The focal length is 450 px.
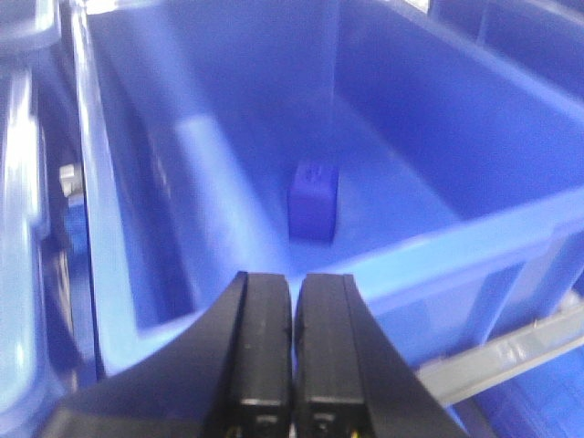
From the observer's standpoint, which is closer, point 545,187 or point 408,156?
point 545,187

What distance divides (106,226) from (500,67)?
330mm

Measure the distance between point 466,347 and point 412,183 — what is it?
204mm

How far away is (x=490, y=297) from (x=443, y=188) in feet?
0.637

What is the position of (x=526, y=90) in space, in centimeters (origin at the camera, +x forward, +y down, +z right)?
(34.9, -8.4, 19.2)

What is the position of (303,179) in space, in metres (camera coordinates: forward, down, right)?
(0.413, -0.018, 0.023)

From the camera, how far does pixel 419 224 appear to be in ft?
1.505

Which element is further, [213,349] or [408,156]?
[408,156]

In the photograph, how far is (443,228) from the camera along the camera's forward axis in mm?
452

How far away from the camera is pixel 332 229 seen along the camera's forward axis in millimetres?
432

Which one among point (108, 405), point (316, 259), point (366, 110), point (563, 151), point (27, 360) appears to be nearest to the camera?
point (108, 405)

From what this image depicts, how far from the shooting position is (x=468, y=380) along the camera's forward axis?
0.357 m

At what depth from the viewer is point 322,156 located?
557mm

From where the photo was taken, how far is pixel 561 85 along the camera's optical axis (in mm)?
469

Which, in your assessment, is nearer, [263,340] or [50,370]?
[263,340]

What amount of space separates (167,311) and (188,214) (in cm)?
13.5

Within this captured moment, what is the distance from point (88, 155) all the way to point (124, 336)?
14.7 centimetres

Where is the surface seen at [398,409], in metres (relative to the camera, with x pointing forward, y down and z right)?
(0.069, 0.032, 0.018)

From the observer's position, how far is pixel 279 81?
25.00 inches

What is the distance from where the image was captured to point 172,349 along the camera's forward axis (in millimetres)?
81

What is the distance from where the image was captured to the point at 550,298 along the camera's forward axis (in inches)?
13.57

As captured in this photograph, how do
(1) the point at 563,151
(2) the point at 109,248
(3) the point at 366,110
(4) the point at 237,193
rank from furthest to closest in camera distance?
(3) the point at 366,110 > (4) the point at 237,193 > (1) the point at 563,151 > (2) the point at 109,248

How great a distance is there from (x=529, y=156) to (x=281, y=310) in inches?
13.05
